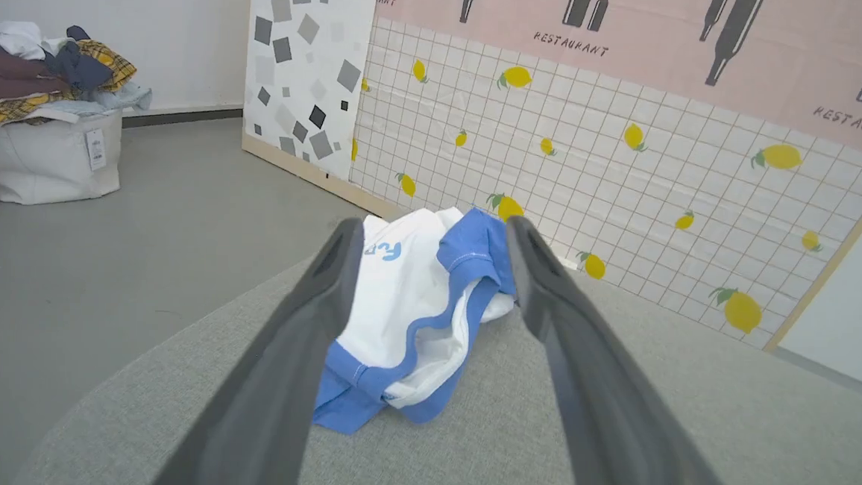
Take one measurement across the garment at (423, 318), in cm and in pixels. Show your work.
Physical size ≈ 17.2 cm
Opposite edges: (398, 408), (454, 209)
Size in pixels = √((454 − 398)² + (408 − 209)²) = 207 px
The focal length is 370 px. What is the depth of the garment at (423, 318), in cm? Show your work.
Distance from the camera = focal length × physical size ÷ size in pixels = 370 × 17.2 ÷ 207 = 30.7 cm
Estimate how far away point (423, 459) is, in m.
0.232
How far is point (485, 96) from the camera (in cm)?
98.4
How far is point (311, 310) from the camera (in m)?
0.077
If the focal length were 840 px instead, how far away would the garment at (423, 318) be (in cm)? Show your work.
Distance from the camera = focal length × physical size ÷ size in pixels = 840 × 17.2 ÷ 207 = 69.8 cm
